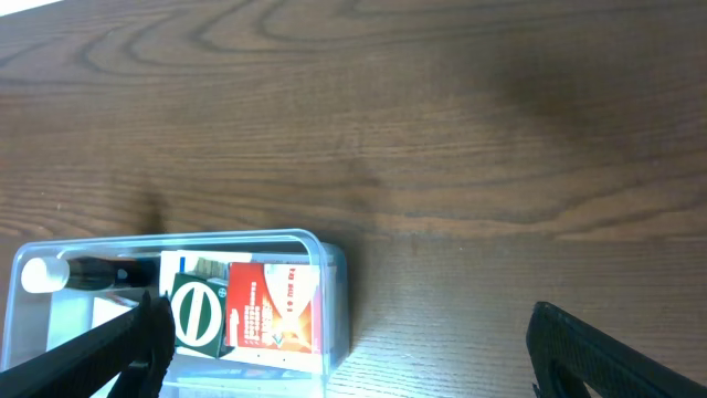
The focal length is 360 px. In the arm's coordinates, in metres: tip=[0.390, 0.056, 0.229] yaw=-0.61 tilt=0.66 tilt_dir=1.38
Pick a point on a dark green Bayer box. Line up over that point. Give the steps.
Dark green Bayer box: at (197, 293)
Spot straight below the gripper: (432, 280)
Error right in the picture ≈ -0.202 m
Error up in the picture ≈ -0.013 m
Picture right, in the arm's axes = (cos(yaw), sin(yaw)) = (cos(-0.61), sin(-0.61)) = (0.820, -0.573)
Picture up, in the arm's axes = (-sin(yaw), cos(yaw)) = (0.573, 0.820)
Move = error right × picture right + error up × picture up = -0.202 × (0.820, -0.573) + (-0.013) × (0.573, 0.820) = (-0.173, 0.105) m
Target = tip + move = (0.390, 0.056) + (-0.173, 0.105) = (0.217, 0.161) m
Distance to move = √((-0.173)² + 0.105²) = 0.202 m
Lined up already (within 0.02 m)? 0.202 ≥ 0.02, so no
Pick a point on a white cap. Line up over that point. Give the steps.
White cap: at (45, 271)
Spot straight below the gripper: (432, 280)
Error right in the picture ≈ -0.311 m
Error up in the picture ≈ 0.006 m
Picture right, in the arm's axes = (cos(yaw), sin(yaw)) = (cos(-0.61), sin(-0.61)) = (0.820, -0.573)
Picture up, in the arm's axes = (-sin(yaw), cos(yaw)) = (0.573, 0.820)
Move = error right × picture right + error up × picture up = -0.311 × (0.820, -0.573) + 0.006 × (0.573, 0.820) = (-0.252, 0.183) m
Target = tip + move = (0.390, 0.056) + (-0.252, 0.183) = (0.138, 0.239) m
Distance to move = √((-0.252)² + 0.183²) = 0.311 m
Lined up already (within 0.02 m)? 0.311 ≥ 0.02, so no
